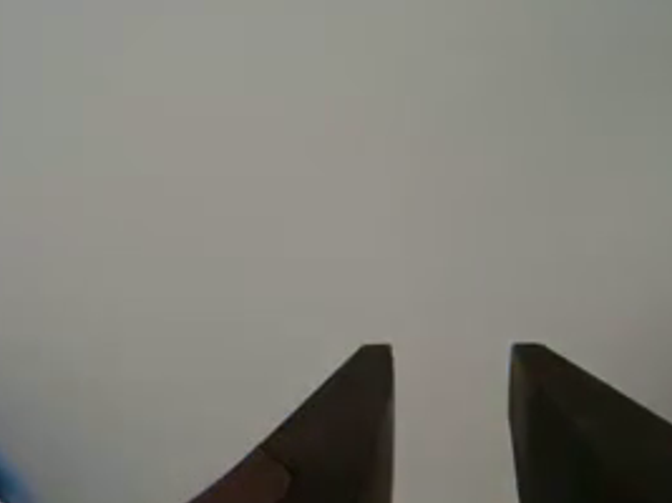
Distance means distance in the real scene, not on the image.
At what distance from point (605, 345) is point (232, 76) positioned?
174 millimetres

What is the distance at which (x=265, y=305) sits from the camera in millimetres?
278

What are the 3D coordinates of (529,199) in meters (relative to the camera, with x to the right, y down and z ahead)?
(0.077, -0.021, 0.320)

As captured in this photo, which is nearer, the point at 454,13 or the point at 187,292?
the point at 187,292

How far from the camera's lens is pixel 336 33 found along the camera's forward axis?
1.042ft

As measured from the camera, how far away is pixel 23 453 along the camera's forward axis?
24.5 centimetres

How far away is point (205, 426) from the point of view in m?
0.262

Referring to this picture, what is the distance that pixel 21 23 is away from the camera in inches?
11.13

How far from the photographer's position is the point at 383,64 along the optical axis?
320 millimetres

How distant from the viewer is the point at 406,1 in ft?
1.087

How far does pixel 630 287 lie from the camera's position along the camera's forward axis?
0.322m

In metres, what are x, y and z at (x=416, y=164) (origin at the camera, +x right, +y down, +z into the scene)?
(0.031, -0.033, 0.311)

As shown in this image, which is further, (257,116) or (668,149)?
(668,149)

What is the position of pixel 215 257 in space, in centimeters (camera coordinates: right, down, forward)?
(-4.1, 0.2, 27.9)

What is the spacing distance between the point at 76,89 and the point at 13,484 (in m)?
0.130

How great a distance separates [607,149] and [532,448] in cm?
27.2

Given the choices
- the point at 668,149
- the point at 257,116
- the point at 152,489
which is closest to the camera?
the point at 152,489

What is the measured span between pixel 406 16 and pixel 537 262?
113 millimetres

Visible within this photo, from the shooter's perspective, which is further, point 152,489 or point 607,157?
point 607,157

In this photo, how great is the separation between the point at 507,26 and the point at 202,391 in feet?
0.652

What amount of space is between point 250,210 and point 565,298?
4.94 inches

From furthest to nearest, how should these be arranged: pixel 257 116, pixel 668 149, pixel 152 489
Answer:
pixel 668 149
pixel 257 116
pixel 152 489

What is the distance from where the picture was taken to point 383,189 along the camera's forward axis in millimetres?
304
